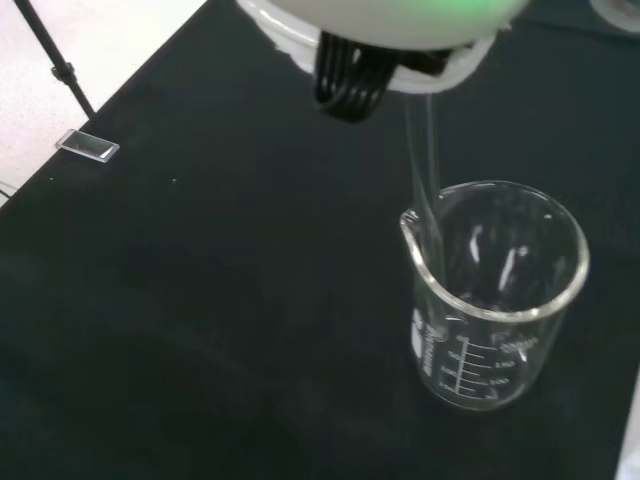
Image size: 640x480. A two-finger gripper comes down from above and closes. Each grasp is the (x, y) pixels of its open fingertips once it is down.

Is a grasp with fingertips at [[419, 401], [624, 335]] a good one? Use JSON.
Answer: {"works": false, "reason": "slips"}

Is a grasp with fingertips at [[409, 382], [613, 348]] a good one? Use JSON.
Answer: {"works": false, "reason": "slips"}

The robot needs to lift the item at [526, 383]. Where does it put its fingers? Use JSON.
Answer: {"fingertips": [[379, 261], [591, 307]]}

